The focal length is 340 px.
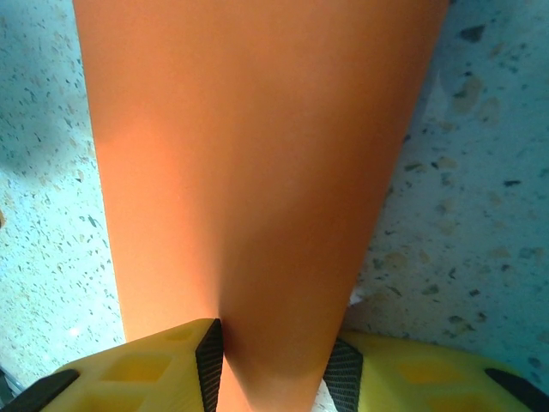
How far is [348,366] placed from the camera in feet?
0.26

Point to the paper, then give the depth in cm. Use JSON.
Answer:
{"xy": [250, 154], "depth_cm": 7.1}

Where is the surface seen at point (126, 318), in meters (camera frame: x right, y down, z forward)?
(-0.063, 0.046, 0.142)

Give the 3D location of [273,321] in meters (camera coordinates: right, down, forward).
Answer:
(-0.001, 0.029, 0.087)

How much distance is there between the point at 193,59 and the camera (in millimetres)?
69

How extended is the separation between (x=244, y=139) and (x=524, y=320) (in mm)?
64

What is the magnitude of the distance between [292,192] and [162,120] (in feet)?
0.12

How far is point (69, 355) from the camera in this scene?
206 mm

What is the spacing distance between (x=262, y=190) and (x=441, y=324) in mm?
48

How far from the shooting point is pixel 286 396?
9.6 cm

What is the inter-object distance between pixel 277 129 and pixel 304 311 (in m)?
0.04

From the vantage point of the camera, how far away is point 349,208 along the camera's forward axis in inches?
2.59

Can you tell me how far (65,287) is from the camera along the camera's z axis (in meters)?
0.16

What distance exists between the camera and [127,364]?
0.07 meters

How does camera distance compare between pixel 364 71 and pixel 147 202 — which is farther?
pixel 147 202

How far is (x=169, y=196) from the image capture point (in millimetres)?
91

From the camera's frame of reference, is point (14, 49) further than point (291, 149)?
Yes
